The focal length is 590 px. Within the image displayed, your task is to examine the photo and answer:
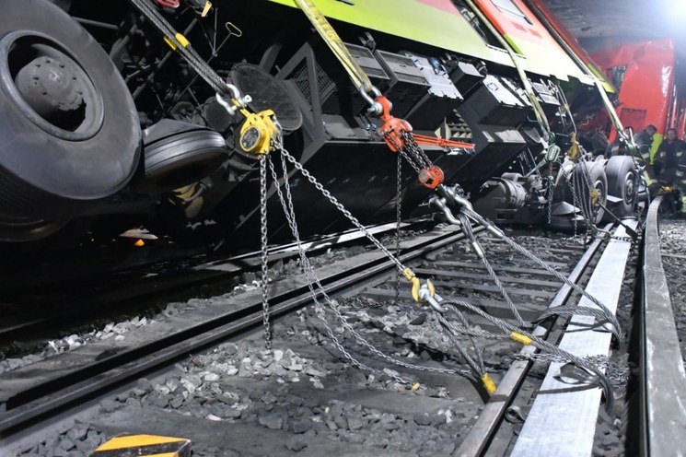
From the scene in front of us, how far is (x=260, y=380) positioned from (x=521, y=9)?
9.89 m

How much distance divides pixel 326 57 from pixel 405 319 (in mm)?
1967

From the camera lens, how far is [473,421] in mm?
2256

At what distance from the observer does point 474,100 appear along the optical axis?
6754 millimetres

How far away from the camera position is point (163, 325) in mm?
3094

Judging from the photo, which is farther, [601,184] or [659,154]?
[659,154]

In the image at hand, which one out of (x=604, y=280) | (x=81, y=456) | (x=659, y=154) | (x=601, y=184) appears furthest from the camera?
(x=659, y=154)

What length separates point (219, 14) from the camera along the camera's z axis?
3.70 meters

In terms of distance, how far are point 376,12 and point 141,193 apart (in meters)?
2.77

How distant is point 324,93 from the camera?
4.34 meters

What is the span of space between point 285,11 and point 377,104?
1.12m

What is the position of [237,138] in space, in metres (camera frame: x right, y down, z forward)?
(-0.68, -0.58, 3.80)

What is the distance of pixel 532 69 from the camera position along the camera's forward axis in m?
8.17

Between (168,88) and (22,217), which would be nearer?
(22,217)

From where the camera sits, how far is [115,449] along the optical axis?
1.80 m

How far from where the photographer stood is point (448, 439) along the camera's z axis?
2098mm

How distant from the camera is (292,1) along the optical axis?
3.89 m

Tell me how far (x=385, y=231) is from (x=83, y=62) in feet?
14.8

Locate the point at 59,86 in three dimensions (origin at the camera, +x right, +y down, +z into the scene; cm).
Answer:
(-119, -60, 249)

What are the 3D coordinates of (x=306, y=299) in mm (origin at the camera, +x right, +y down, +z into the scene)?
(-234, 454, 3768)

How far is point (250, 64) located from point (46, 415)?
9.43 feet

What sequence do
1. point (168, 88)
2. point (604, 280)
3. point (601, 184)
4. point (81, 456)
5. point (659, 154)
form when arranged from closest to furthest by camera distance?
point (81, 456)
point (168, 88)
point (604, 280)
point (601, 184)
point (659, 154)
